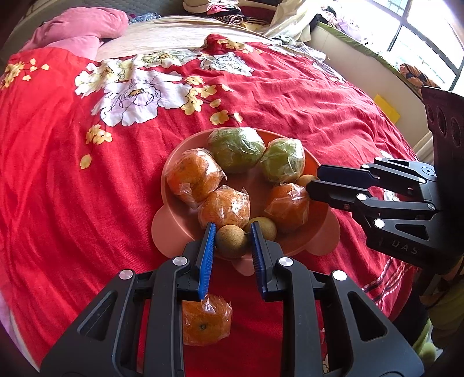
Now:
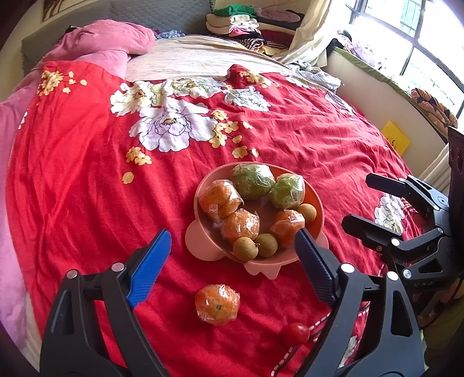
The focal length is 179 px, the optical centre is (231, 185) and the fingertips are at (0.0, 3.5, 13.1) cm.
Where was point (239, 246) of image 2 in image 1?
[221, 238]
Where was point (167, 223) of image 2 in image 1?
[128, 212]
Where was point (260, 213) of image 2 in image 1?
[250, 189]
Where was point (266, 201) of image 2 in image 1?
[256, 174]
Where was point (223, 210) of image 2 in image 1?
[199, 189]
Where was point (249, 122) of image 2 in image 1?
[229, 85]
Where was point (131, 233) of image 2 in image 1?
[87, 230]
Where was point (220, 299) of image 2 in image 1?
[205, 315]
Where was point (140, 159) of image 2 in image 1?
[99, 137]
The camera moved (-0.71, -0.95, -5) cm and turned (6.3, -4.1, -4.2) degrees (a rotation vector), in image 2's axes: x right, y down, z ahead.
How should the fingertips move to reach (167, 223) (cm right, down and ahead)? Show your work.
In image 1: (128, 212)
Lens distortion: too large to triangulate
Depth by eye ~ 17.6 cm
Right of the camera ~ -6.7 cm
Down from the camera ~ 3.9 cm
From the fingertips = (right, down, depth) - fingertips = (-6.7, 3.9, 17.6) - (0.0, 3.5, 13.1) = (-6.7, 0.4, 4.5) cm
If I closed now, would that point be between the fingertips? no
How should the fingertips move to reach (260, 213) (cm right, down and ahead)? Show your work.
In image 1: (250, 189)
Lens distortion: small
Corrected for the turn = (250, 189) rotated by (-6.3, 4.1, 4.2) degrees = (262, 211)
Shift in x = 262 - 260 = 2 px, too small to triangulate
Depth by eye ~ 21.0 cm
Right of the camera = (x - centre x) * depth / focal length = (260 - 231) * 21.0 / 179 = 3.4 cm
Down from the camera = (y - centre y) * depth / focal length = (213 - 185) * 21.0 / 179 = 3.3 cm
From the fingertips = (right, down, depth) - fingertips = (3.4, 3.3, 21.0) - (0.0, 3.5, 13.1) = (3.4, -0.2, 7.9) cm
If I closed now, would that point be between the fingertips? no
